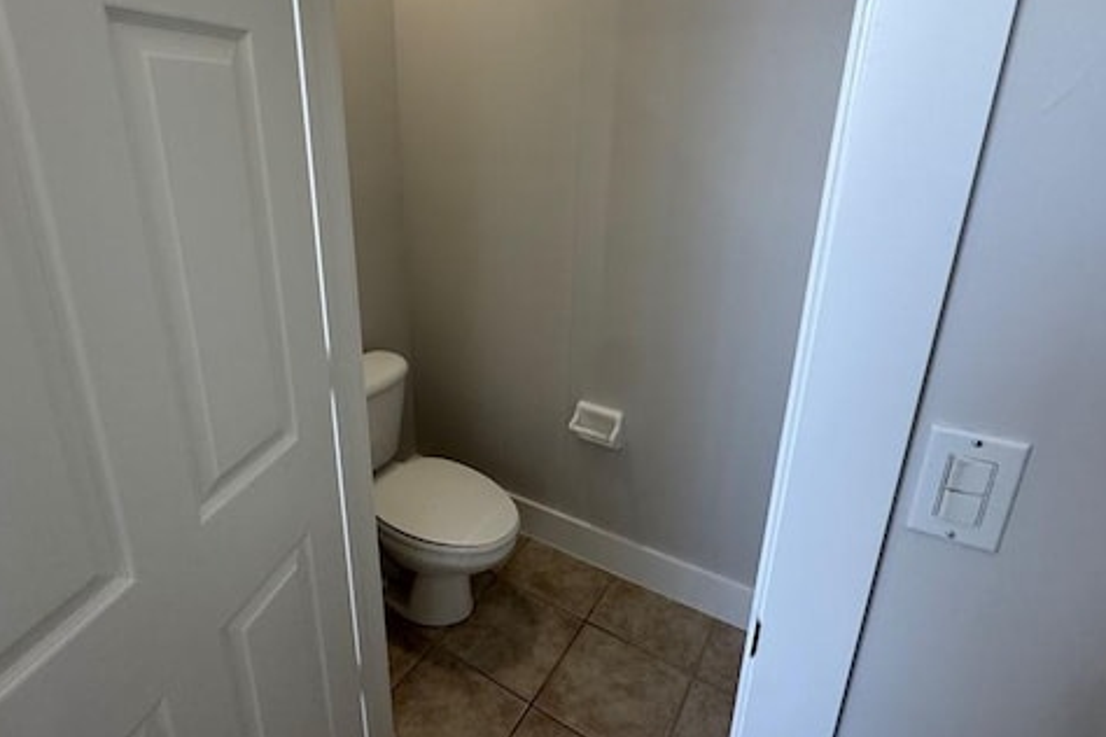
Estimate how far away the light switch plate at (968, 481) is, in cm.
54.3
